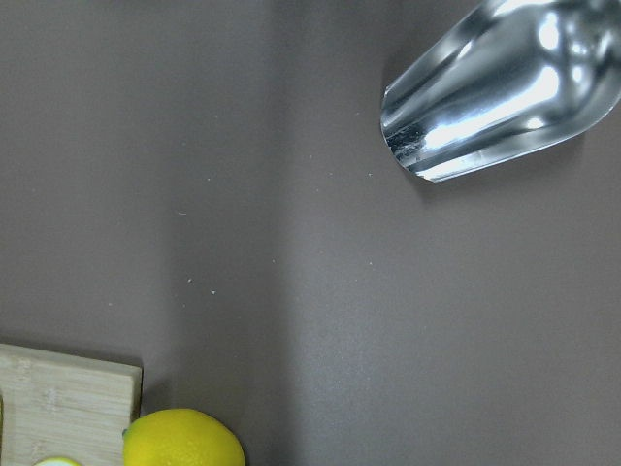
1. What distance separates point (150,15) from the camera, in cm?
It's roughly 31.4 cm from the lens.
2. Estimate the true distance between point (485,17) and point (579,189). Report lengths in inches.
Best guess: 5.3 in.
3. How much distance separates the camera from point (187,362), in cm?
I'd say 34.4 cm.
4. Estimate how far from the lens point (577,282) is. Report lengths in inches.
Around 12.5 in.
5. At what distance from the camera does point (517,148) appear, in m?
Approximately 0.282 m.
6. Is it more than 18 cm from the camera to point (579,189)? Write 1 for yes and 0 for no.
1
